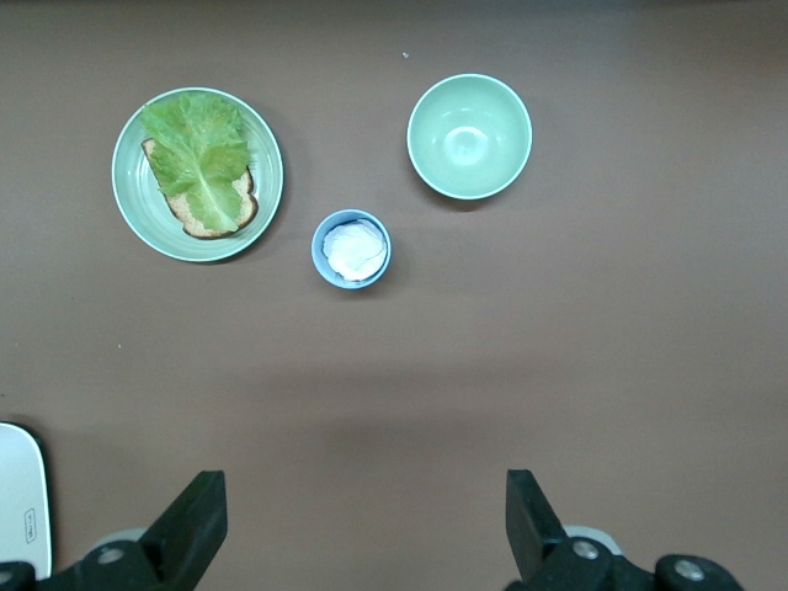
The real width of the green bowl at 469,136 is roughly 5.3 inches.
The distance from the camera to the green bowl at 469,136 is 21.9 inches.
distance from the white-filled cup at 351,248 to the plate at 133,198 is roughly 10.5 inches
